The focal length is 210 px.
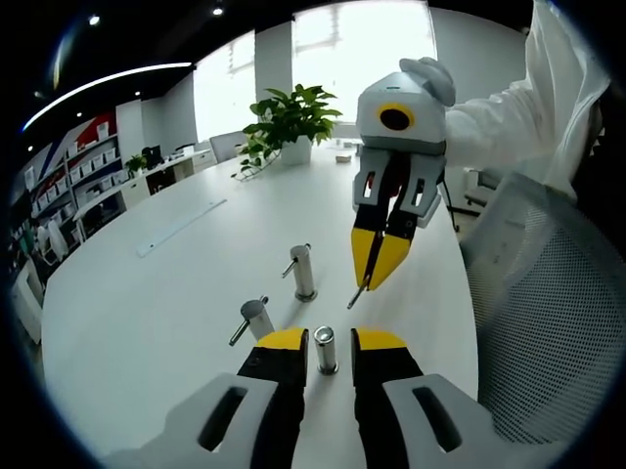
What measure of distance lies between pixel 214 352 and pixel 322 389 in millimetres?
115

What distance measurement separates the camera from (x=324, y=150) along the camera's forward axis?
1.16m

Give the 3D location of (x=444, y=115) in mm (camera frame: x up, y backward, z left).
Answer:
(103, -131, -98)

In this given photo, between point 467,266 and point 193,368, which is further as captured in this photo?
point 467,266

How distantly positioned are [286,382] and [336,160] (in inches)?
34.62

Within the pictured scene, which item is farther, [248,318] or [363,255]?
[363,255]

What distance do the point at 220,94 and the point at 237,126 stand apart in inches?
31.40

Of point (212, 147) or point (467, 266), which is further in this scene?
point (212, 147)

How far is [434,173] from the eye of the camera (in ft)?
0.50

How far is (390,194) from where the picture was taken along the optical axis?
7.71 inches

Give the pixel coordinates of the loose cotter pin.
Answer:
[358,296]

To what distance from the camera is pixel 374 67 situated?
1.73 m

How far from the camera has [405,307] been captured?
0.21 m

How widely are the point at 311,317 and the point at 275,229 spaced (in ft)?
0.69

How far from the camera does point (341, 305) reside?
0.737 ft

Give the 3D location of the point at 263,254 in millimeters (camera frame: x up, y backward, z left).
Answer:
(-24, -310, 99)

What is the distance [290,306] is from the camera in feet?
0.74

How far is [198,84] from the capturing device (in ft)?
8.64
